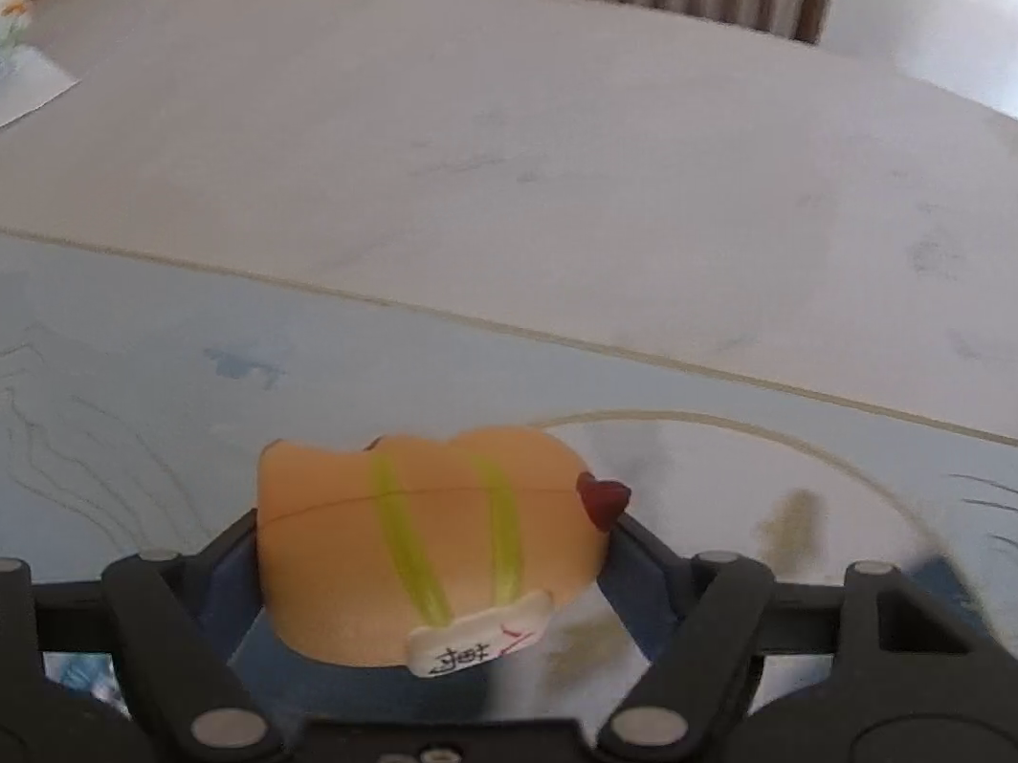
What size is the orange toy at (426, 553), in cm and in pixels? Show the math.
Real span ≈ 6.0 cm
Edge pixels: (259, 565), (606, 542)
Apparent span = √((606 − 259)² + (565 − 542)²) = 348 px
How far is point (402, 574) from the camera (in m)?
0.110
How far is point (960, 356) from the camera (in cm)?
23.6
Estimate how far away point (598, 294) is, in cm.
26.5
